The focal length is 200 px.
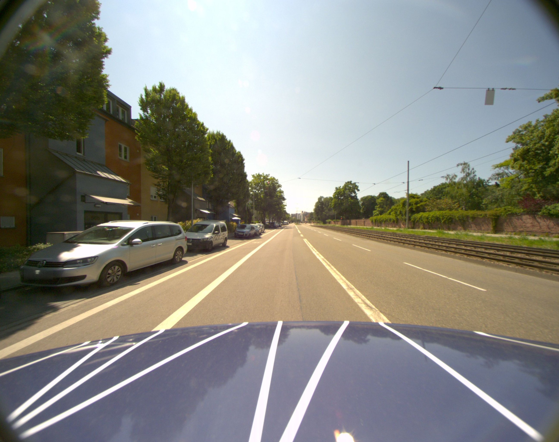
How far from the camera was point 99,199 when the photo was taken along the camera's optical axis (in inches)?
418

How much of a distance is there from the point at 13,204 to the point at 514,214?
3581 centimetres

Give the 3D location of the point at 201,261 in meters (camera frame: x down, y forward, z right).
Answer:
(1.81, 9.36, -3.77)

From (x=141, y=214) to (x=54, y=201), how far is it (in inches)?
287

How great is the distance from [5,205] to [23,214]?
0.70m

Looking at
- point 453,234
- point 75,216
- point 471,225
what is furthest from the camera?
point 471,225

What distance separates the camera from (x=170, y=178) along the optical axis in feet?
49.4

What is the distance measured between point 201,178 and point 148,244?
11.2m

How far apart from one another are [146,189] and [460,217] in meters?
34.7

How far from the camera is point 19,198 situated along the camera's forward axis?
9.36 metres

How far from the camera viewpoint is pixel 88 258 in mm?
4750

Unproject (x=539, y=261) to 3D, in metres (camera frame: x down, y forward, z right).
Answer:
(1.50, 7.68, 10.13)

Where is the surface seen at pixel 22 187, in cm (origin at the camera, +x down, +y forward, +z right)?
(-170, 945, -1241)

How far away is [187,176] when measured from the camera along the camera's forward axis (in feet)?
49.6

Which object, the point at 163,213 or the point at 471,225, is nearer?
the point at 163,213

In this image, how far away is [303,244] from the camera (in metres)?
13.1

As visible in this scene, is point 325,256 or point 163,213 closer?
point 325,256

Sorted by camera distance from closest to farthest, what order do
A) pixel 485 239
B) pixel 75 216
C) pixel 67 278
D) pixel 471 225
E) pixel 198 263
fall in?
pixel 67 278 < pixel 198 263 < pixel 75 216 < pixel 485 239 < pixel 471 225

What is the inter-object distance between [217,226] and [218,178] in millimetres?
15878

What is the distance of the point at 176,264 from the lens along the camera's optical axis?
7963mm

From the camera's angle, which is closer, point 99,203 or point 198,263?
point 198,263

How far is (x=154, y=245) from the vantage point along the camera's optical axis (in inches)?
268

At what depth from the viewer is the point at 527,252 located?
938 cm
